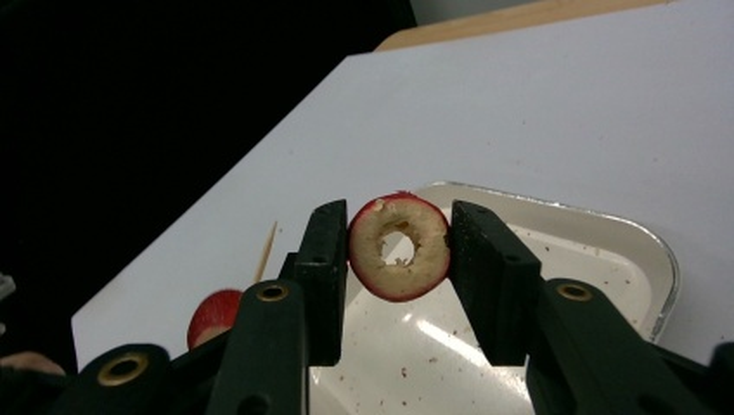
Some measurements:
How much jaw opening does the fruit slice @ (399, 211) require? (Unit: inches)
0.8 in
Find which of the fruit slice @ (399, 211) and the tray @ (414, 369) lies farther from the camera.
the tray
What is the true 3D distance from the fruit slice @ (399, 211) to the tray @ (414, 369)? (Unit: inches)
4.9 in
